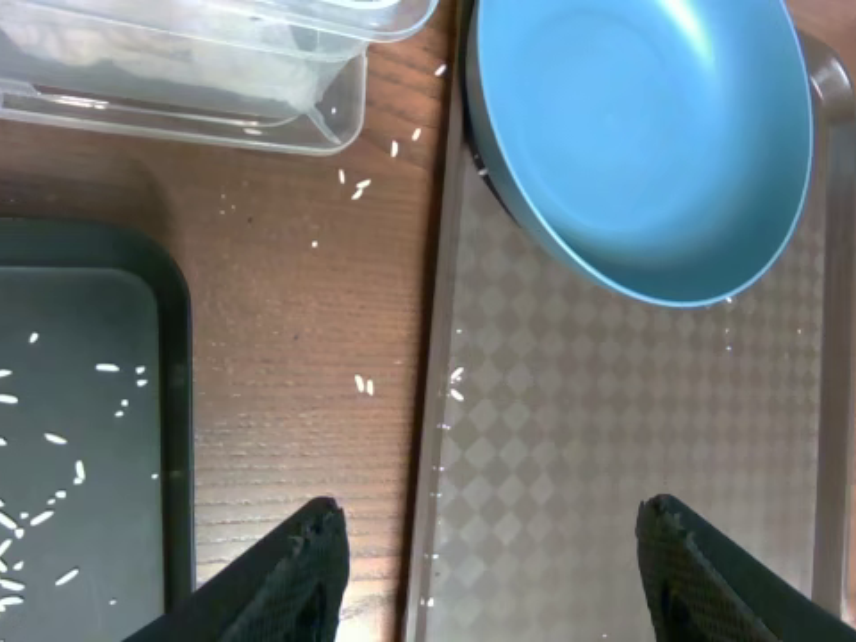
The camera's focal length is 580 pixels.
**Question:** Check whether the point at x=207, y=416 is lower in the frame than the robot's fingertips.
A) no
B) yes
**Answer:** A)

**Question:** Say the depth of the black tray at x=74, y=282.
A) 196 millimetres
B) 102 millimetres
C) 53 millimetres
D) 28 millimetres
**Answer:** A)

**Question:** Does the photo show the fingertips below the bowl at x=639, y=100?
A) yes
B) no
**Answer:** A)

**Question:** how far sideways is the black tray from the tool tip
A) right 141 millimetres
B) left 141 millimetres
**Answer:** B)

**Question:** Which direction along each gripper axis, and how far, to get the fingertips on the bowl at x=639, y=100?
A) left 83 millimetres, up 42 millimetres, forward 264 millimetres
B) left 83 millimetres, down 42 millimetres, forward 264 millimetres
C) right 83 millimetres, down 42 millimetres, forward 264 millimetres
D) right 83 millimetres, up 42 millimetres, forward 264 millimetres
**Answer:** D)

